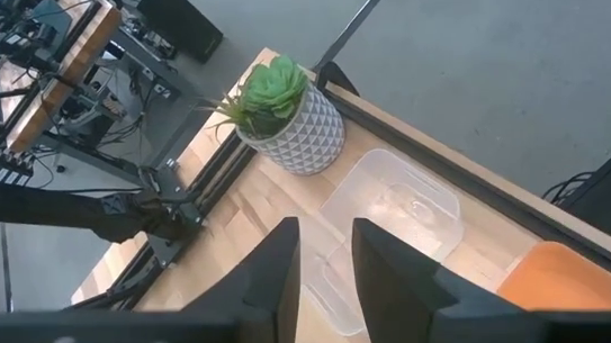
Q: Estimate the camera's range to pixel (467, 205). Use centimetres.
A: 45.1 centimetres
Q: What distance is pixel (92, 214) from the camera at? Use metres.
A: 0.535 metres
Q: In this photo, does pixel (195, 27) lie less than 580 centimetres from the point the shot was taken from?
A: Yes
